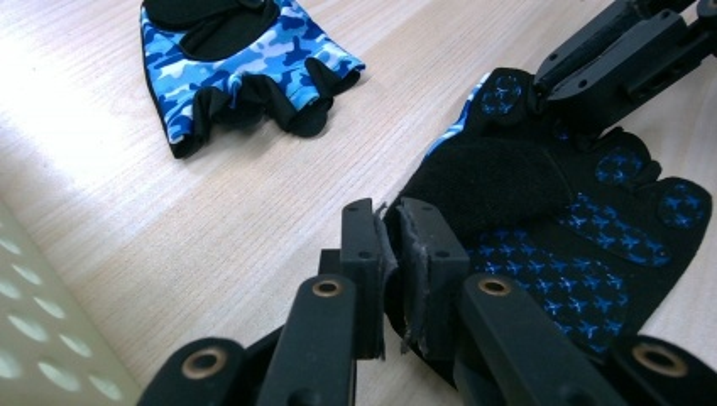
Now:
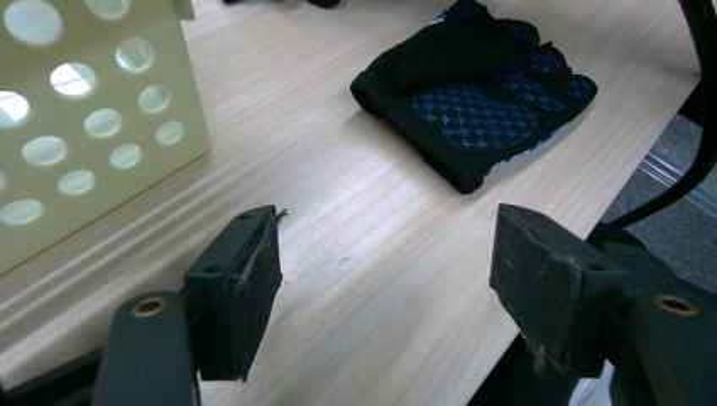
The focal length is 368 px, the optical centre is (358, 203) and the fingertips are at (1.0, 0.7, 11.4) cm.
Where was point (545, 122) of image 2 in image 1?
[643, 292]
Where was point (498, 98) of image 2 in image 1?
[555, 250]
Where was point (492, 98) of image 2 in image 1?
[547, 251]
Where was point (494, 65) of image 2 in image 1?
[541, 205]
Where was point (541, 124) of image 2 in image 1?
[637, 296]
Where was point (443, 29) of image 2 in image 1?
[464, 152]
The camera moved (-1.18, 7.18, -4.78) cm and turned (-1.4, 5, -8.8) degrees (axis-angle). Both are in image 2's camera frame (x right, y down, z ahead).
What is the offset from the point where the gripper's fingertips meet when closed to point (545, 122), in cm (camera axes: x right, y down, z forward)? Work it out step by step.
In image 1: (643, 292)
Lens distortion: small
With the camera's turn undone = (643, 292) rotated by (1.4, -5, 8.8) degrees = (578, 315)
Parallax in y = 315 - 122 = 193 px
Pixels from centre = 315 - 203 = 112 px
Depth = (focal length × move down - pixels from centre × move ahead) / parallax = (368 × 7.18 - 112 × (-4.78)) / 193 = (2642.24 - (-535.36)) / 193 = 3177.6 / 193 = 16.5 cm
Right of the camera = (x - centre x) × depth / focal length = (545 - 358) × 16.5 / 368 = 8.4 cm
Down from the camera = (y - centre y) × depth / focal length = (122 - 203) × 16.5 / 368 = -3.6 cm
From the fingertips = (right, down, depth) - fingertips = (8.4, -3.6, 16.5) - (1.0, 0.7, 11.4) = (7.4, -4.3, 5.1) cm
If I closed now, would that point be between the fingertips? no
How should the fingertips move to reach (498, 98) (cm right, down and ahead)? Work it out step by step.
In image 1: (555, 250)
Lens distortion: small
With the camera's turn undone = (555, 250) rotated by (1.4, -5, 8.8) degrees = (507, 265)
Parallax in y = 265 - 98 = 167 px
Pixels from centre = 265 - 203 = 62 px
Depth = (focal length × move down - pixels from centre × move ahead) / parallax = (368 × 7.18 - 62 × (-4.78)) / 167 = (2642.24 - (-296.36)) / 167 = 2938.6 / 167 = 17.6 cm
Right of the camera = (x - centre x) × depth / focal length = (498 - 358) × 17.6 / 368 = 6.7 cm
Down from the camera = (y - centre y) × depth / focal length = (98 - 203) × 17.6 / 368 = -5.0 cm
From the fingertips = (right, down, depth) - fingertips = (6.7, -5.0, 17.6) - (1.0, 0.7, 11.4) = (5.7, -5.7, 6.2) cm
If I closed now, would that point be between the fingertips? no
